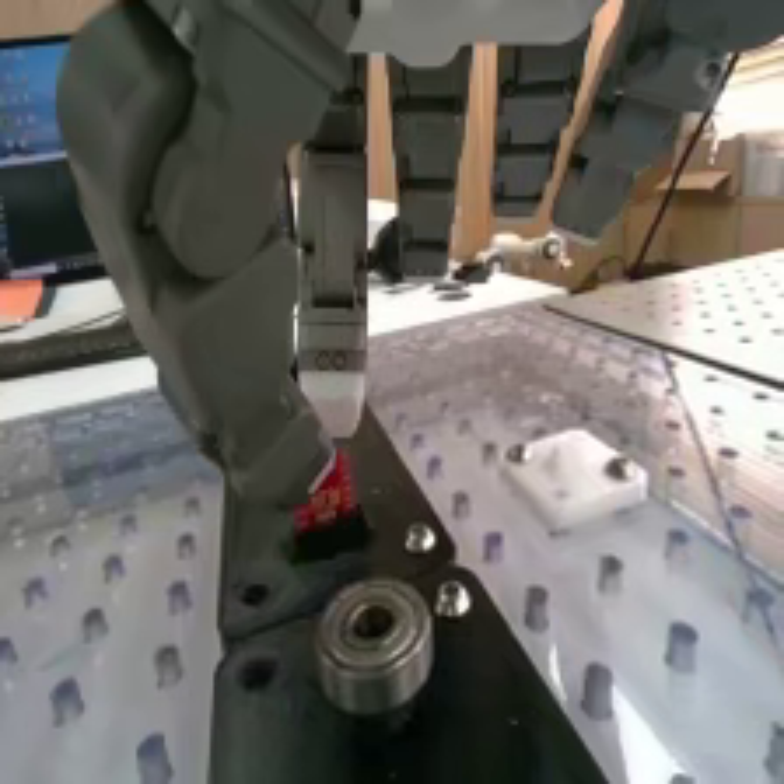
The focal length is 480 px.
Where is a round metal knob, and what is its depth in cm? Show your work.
Pixel: (376, 645)
Endpoints: (316, 647), (432, 647)
Size in pixels = 432 - 316 = 116 px
Real size ≈ 2.3 cm
Depth = focal length × real size / size in pixels = 480 × 2.3 / 116 = 9.5 cm
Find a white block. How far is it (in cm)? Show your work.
Pixel: (582, 477)
Endpoints: (523, 495), (625, 457)
Size in pixels = √((625 - 523)² + (495 - 457)²) = 109 px
Real size ≈ 3.7 cm
Depth = focal length × real size / size in pixels = 480 × 3.7 / 109 = 16.3 cm
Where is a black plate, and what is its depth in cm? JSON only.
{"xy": [463, 701], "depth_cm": 9.8}
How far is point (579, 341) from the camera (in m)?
0.316
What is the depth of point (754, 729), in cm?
9.7
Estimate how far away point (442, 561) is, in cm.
13.8
